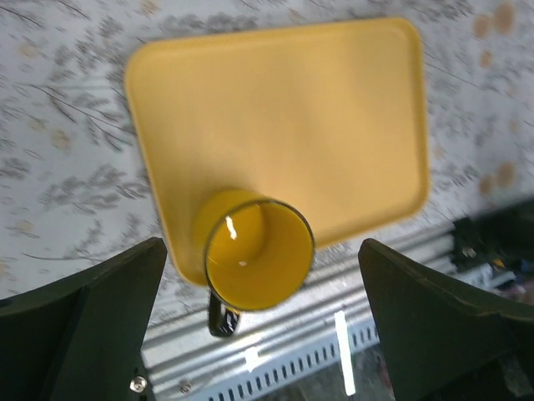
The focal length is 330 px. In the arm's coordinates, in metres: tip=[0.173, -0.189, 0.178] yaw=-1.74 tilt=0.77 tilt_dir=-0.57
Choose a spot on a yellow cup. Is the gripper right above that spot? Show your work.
Yellow cup: at (254, 246)
Where the gripper would land: (200, 194)
Offset right in the image ≈ 0.051 m
Offset up in the image ≈ -0.055 m
Image right, in the arm's axes = (cos(yaw), sin(yaw)) = (cos(-1.74), sin(-1.74)) = (-0.168, -0.986)
Image up, in the arm's axes = (-sin(yaw), cos(yaw)) = (0.986, -0.168)
Move = offset right * image right + offset up * image up = 0.051 * (-0.168, -0.986) + (-0.055) * (0.986, -0.168) = (-0.063, -0.041) m
Goal = tip + move = (0.173, -0.189) + (-0.063, -0.041) = (0.110, -0.230) m
Distance to move = sqrt((-0.063)^2 + (-0.041)^2) = 0.075 m
Lined up (within 0.02 m)? 0.075 >= 0.02, so no
